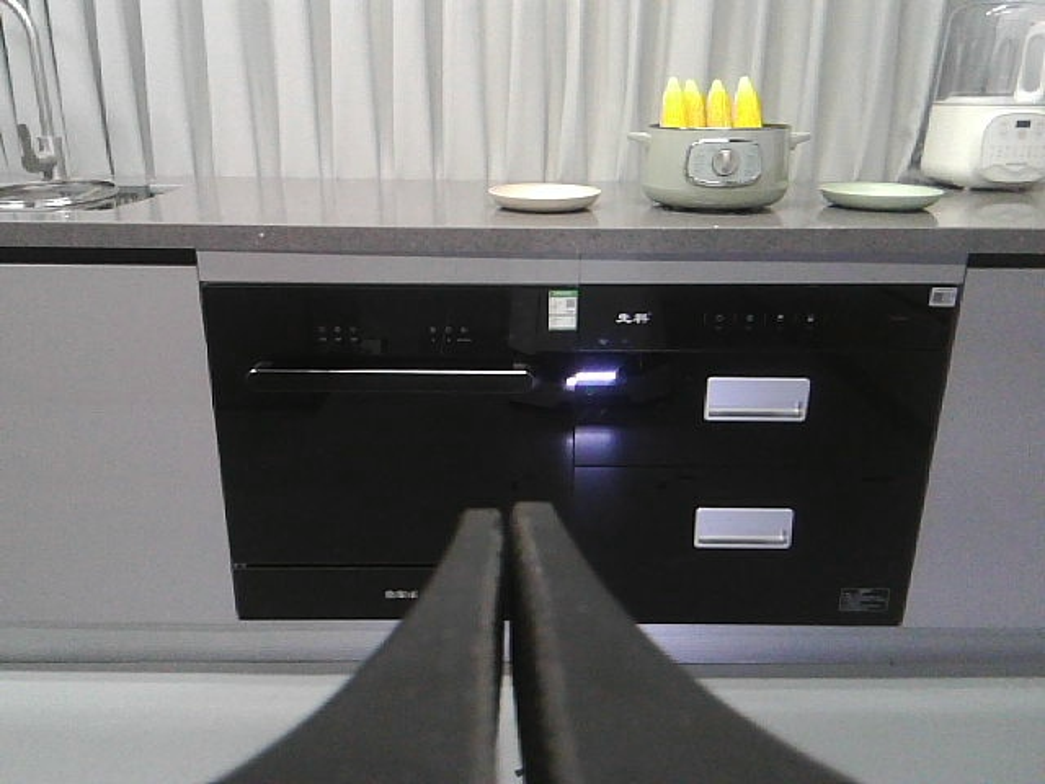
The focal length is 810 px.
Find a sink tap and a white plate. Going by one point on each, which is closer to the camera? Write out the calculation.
Sink tap: at (41, 155), depth ~ 162.8 cm
White plate: at (531, 200), depth ~ 131.4 cm
Compare the depths: 131.4 < 162.8
Answer: white plate
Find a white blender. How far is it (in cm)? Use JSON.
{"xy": [985, 131], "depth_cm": 155.4}
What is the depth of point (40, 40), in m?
1.669
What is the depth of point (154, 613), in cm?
144.2
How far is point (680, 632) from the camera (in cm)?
145.6
